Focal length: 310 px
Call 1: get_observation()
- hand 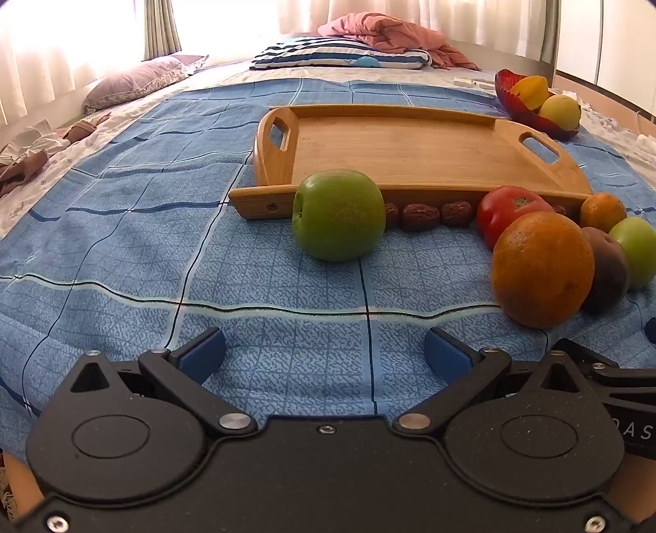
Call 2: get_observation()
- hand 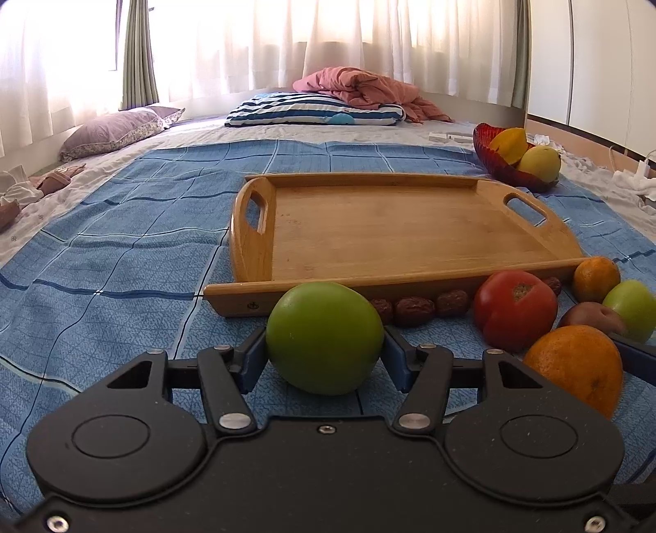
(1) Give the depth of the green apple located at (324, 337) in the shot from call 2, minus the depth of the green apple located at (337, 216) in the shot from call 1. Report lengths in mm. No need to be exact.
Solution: -46 mm.
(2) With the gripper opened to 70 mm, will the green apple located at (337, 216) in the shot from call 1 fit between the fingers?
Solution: Yes.
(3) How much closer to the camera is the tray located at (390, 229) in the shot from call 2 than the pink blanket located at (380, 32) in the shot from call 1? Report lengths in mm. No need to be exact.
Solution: 619 mm.
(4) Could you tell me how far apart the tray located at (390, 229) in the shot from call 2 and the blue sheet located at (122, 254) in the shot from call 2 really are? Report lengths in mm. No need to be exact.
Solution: Approx. 278 mm.
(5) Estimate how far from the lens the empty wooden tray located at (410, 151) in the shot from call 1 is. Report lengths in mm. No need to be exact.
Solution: Approx. 311 mm.
